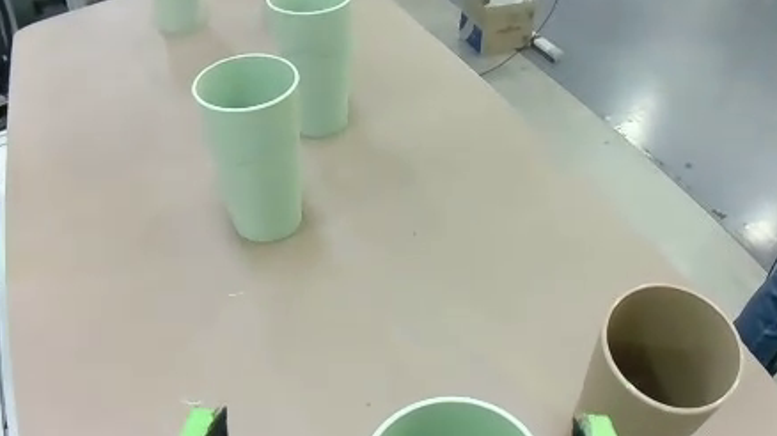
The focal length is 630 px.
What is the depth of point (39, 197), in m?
0.67
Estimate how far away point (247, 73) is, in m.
0.55
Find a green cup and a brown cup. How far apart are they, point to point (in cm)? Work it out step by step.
Green cup: pixel (243, 142), depth ≈ 50.5 cm
Brown cup: pixel (666, 364), depth ≈ 37.2 cm
Offset across the image ≈ 33.2 cm
Depth offset = 50.5 - 37.2 = 13.3 cm
Straight-line distance = sqrt(offset across the image^2 + depth offset^2) = sqrt(33.2^2 + 13.3^2) = 35.8 cm
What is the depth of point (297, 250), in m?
0.60
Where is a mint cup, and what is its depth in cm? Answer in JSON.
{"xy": [311, 23], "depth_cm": 60.2}
